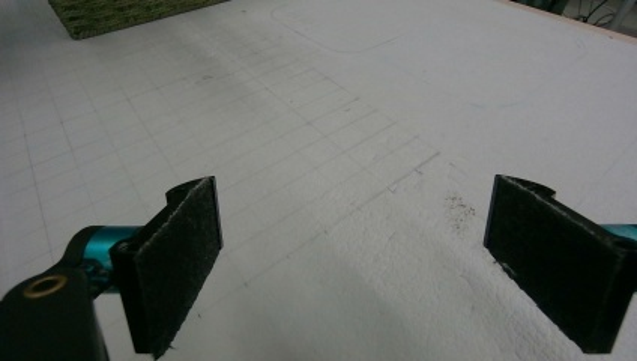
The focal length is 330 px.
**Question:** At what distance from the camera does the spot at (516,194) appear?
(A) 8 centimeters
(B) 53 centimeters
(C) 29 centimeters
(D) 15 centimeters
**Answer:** A

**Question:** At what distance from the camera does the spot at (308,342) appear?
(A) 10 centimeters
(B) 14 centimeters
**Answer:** B

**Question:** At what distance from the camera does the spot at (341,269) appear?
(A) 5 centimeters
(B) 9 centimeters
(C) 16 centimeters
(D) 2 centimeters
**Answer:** C

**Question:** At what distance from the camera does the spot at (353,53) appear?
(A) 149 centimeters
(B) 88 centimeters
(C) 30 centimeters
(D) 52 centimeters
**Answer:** C

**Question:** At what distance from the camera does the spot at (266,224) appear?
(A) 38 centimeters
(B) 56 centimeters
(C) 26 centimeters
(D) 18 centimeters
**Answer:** D

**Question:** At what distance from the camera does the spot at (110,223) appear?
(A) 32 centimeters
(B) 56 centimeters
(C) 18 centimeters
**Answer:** C

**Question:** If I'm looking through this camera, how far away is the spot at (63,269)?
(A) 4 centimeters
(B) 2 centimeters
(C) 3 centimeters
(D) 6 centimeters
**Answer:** D

